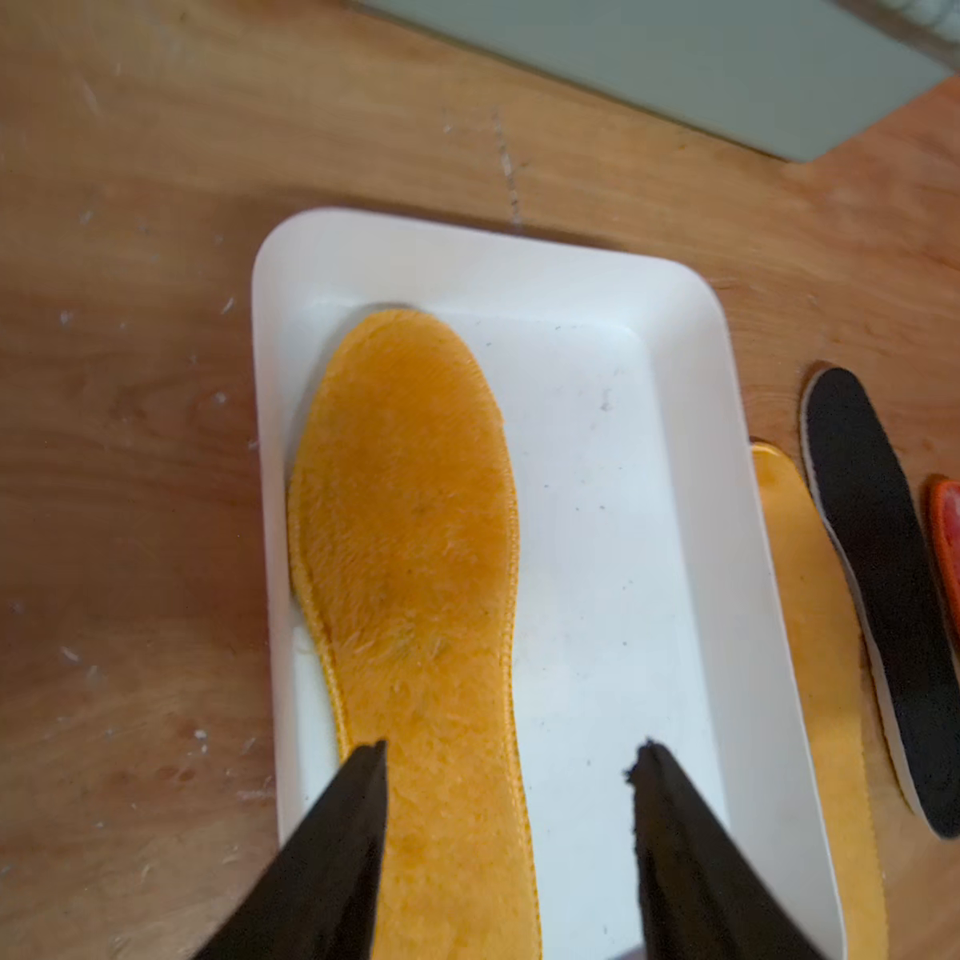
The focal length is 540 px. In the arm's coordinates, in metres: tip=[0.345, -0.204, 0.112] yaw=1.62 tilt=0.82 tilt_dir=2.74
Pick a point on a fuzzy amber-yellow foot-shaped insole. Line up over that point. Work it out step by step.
Fuzzy amber-yellow foot-shaped insole: at (405, 522)
Where the gripper would land: (384, 700)
Gap right in the picture ≈ 0.005 m
Gap up in the picture ≈ 0.054 m
Picture right, in the arm's axes = (cos(yaw), sin(yaw)) = (cos(1.62), sin(1.62)) = (-0.049, 0.999)
Picture up, in the arm's axes = (-sin(yaw), cos(yaw)) = (-0.999, -0.049)
Move = gap right × picture right + gap up × picture up = 0.005 × (-0.049, 0.999) + 0.054 × (-0.999, -0.049) = (-0.054, 0.002) m
New position = tip + move = (0.345, -0.204) + (-0.054, 0.002) = (0.291, -0.202) m
Length of the move = √((-0.054)² + 0.002²) = 0.054 m
Lined up before the move (within 0.02 m)? 0.054 ≥ 0.02, so no
